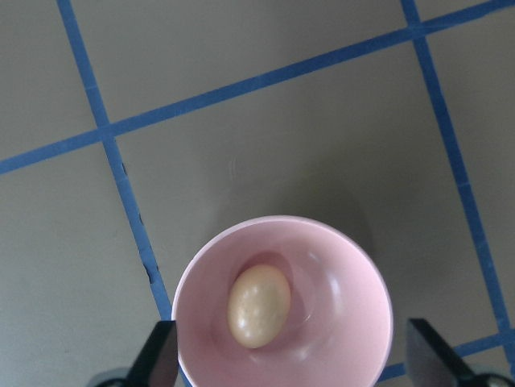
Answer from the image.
[request] Is the egg at column 260, row 294 positioned to the left or right of the gripper in this frame? Use a full sentence.
[reply] To reach the egg at column 260, row 294, the hand has to go left.
[request] What's the approach distance from the fingertips to the egg at column 260, row 294? Use a full sentence.
[reply] Depth-wise, along the approach, the egg at column 260, row 294 lies in front of the fingers by 9.2 centimetres.
